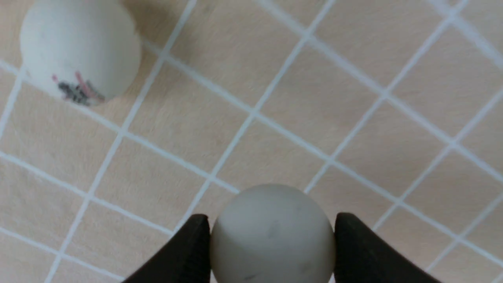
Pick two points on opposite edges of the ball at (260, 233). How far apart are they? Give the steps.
Real span ≈ 3.8 cm
Opposite edges: (212, 233), (333, 233)
Span in the image = 333 - 212 = 121 px
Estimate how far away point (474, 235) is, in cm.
21.5
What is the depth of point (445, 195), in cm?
20.2
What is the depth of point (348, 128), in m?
0.182
